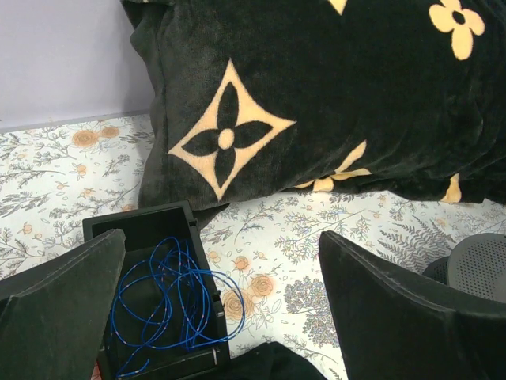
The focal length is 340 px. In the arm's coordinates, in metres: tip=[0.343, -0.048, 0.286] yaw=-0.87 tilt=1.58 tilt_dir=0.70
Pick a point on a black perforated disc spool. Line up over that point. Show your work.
Black perforated disc spool: at (503, 269)
Spot straight below the gripper: (197, 370)
Offset right in the image ≈ 0.367 m
Offset up in the image ≈ 0.112 m
Image right, in the arm's axes = (cos(yaw), sin(yaw)) = (cos(-0.87), sin(-0.87)) = (0.645, -0.764)
Image up, in the arm's axes = (-sin(yaw), cos(yaw)) = (0.764, 0.645)
Move = offset right · image right + offset up · image up = 0.367 · (0.645, -0.764) + 0.112 · (0.764, 0.645) = (0.322, -0.208) m
Target = tip + move = (0.343, -0.048) + (0.322, -0.208) = (0.665, -0.256) m
Distance to move = √(0.322² + (-0.208)²) = 0.383 m
Lined up before moving (within 0.02 m)? 0.383 ≥ 0.02, so no
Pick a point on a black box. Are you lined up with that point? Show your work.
Black box: at (154, 223)
Spot straight below the gripper: (197, 370)
Offset right in the image ≈ -0.061 m
Offset up in the image ≈ 0.153 m
Image right, in the arm's axes = (cos(yaw), sin(yaw)) = (cos(-0.87), sin(-0.87)) = (0.645, -0.764)
Image up, in the arm's axes = (-sin(yaw), cos(yaw)) = (0.764, 0.645)
Move = offset right · image right + offset up · image up = -0.061 · (0.645, -0.764) + 0.153 · (0.764, 0.645) = (0.078, 0.145) m
Target = tip + move = (0.343, -0.048) + (0.078, 0.145) = (0.421, 0.097) m
Distance to move = √(0.078² + 0.145²) = 0.165 m
Lined up (within 0.02 m)? 0.165 ≥ 0.02, so no
